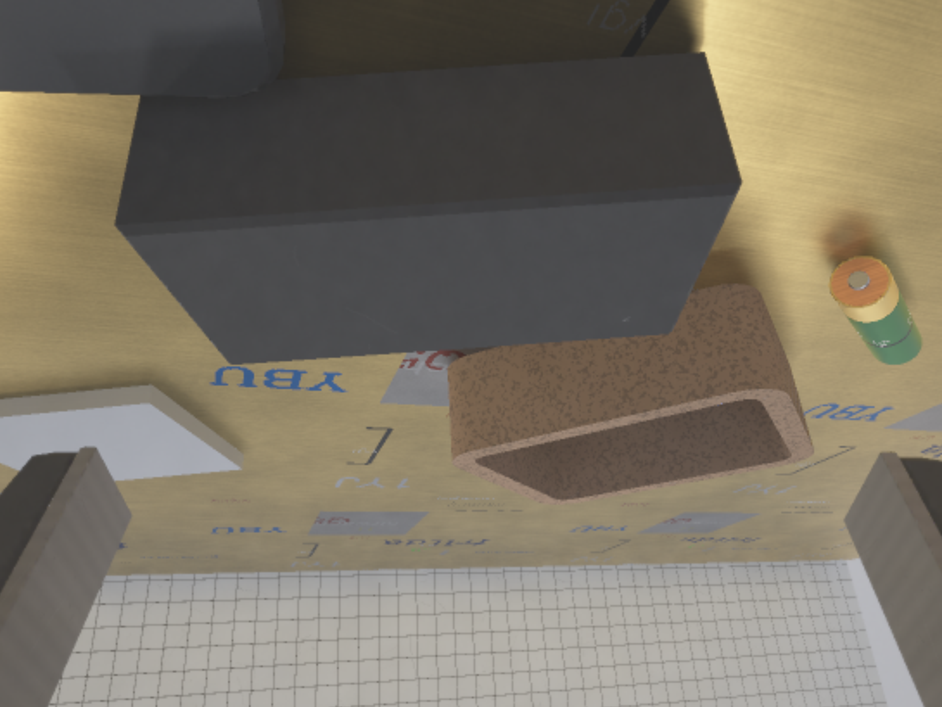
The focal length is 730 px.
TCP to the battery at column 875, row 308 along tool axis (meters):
0.08
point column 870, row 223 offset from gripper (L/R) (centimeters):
right: 9
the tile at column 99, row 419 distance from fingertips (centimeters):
18
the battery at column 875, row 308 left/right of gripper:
right
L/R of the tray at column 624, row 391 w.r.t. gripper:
right
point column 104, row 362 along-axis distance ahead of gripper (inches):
4
